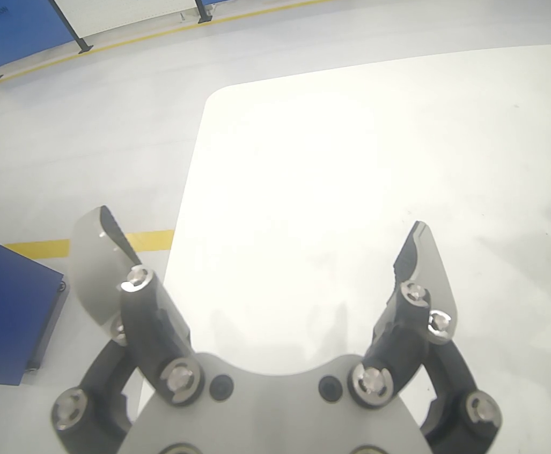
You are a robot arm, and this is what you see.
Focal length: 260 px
**Question:** Work out how far the spot at pixel [286, 369] is from the spot at pixel [538, 314]. Answer in centimetres. Just the number.
**Answer:** 24.4

**Question:** Depth of the spot at pixel [456, 243] from the viewer in centimetres? Just the number.
**Answer:** 27.7

**Question:** From the camera, how far is the spot at pixel [208, 370] in centimetres? Just the number.
**Answer:** 6.8

**Question:** Does the spot at pixel [487, 329] sit beyond the 42 cm mark from the camera? Answer yes or no.
**Answer:** No

**Question:** From where the camera stands, is the spot at pixel [538, 314] or the spot at pixel [152, 207] closer?
**Answer:** spot at pixel [538, 314]

